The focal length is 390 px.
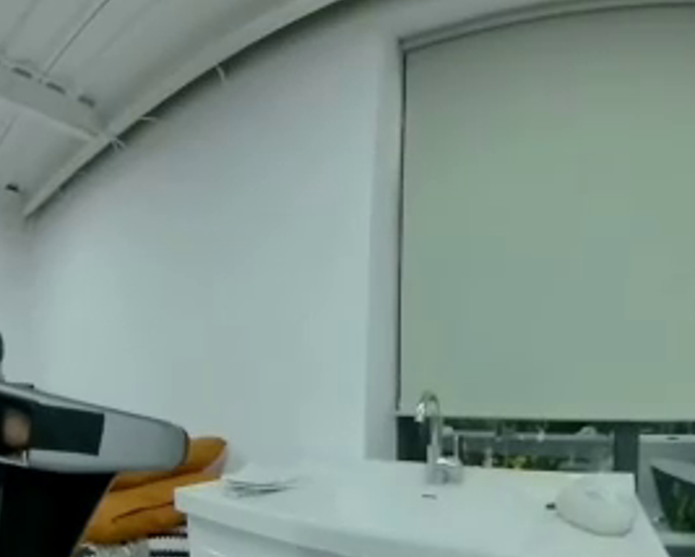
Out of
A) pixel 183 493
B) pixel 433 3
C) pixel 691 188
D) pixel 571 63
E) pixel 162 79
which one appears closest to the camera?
pixel 183 493

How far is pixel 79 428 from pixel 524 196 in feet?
4.380

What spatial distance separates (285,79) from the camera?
1.823m

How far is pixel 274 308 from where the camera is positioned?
1470 mm

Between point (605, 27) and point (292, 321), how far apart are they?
160.8 cm

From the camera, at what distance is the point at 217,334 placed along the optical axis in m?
1.617

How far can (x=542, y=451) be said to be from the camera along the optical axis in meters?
1.445

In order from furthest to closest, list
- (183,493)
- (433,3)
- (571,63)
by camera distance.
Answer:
(433,3), (571,63), (183,493)

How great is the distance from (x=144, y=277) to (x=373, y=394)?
1.476 metres

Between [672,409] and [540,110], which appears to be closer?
[672,409]

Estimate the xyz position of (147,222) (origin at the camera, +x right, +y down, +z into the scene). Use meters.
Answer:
(-1.102, -0.334, 2.182)

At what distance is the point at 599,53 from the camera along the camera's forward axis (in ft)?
4.038

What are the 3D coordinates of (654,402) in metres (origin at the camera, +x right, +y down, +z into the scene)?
(0.852, 0.312, 0.857)

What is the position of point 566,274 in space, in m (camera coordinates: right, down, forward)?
(0.657, -0.034, 1.099)

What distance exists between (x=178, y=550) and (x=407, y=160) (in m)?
1.558

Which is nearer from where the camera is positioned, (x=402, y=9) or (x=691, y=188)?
(x=691, y=188)

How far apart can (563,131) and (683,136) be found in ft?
1.302

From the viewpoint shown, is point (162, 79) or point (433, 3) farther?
point (162, 79)

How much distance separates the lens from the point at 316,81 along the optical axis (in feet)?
5.570

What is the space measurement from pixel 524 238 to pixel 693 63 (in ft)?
2.997

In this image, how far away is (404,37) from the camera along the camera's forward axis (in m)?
1.684

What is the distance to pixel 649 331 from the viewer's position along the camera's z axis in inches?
36.26

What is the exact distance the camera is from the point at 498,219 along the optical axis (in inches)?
49.86
